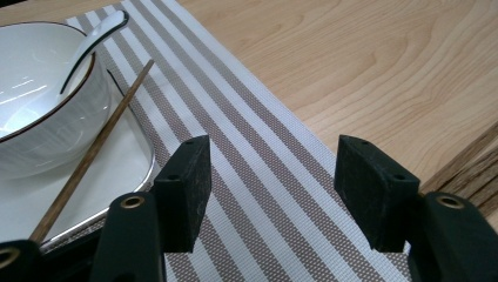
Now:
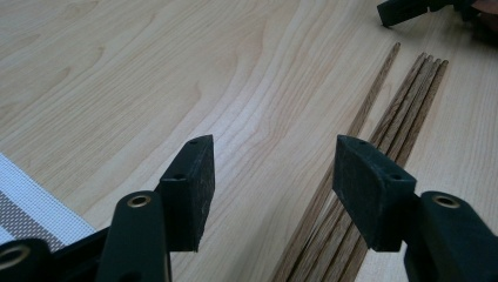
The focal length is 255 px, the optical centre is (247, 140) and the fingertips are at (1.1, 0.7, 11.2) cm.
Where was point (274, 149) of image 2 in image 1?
[433, 111]
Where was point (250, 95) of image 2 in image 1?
[417, 70]
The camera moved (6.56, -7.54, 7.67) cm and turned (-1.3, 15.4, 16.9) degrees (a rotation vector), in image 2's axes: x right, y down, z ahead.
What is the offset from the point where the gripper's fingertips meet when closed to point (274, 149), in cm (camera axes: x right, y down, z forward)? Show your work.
Same point in image 1: (433, 111)
Lens distortion: small
With the camera's turn undone = (433, 111) rotated by (1.3, -15.4, -16.9) degrees = (330, 72)
Shift in y = 72 − 149 = -77 px
Pixels from centre = 72 − 140 = -68 px
Depth = (focal length × move down − pixels from centre × move ahead) / shift = (255 × (-7.54) − (-68) × 7.67) / (-77) = (-1922.7 − (-521.56)) / (-77) = -1401.14 / (-77) = 18.2 cm
Right of the camera = (x − centre x) × depth / focal length = (274 − 247) × 18.2 / 255 = 1.9 cm
Down from the camera = (y − centre y) × depth / focal length = (149 − 140) × 18.2 / 255 = 0.6 cm
Offset = (right, down, depth) − fingertips = (1.9, 0.6, 18.2) − (1.1, 0.7, 11.2) = (0.8, -0.1, 7.0) cm
Between the fingers? no
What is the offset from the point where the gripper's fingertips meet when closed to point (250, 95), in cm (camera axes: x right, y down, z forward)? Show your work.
Same point in image 1: (417, 70)
Lens distortion: small
With the camera's turn undone = (417, 70) rotated by (1.3, -15.4, -16.9) degrees = (309, 40)
Shift in x = 309 − 250 = 59 px
Pixels from centre = 309 − 247 = 62 px
Depth = (focal length × move right − pixels from centre × move ahead) / shift = (255 × 6.56 − 62 × 7.67) / 59 = (1672.8 − 475.54) / 59 = 1197.26 / 59 = 20.3 cm
Right of the camera = (x − centre x) × depth / focal length = (250 − 247) × 20.3 / 255 = 0.2 cm
Down from the camera = (y − centre y) × depth / focal length = (95 − 140) × 20.3 / 255 = -3.6 cm
Offset = (right, down, depth) − fingertips = (0.2, -3.6, 20.3) − (1.1, 0.7, 11.2) = (-0.9, -4.3, 9.1) cm
Between the fingers? no
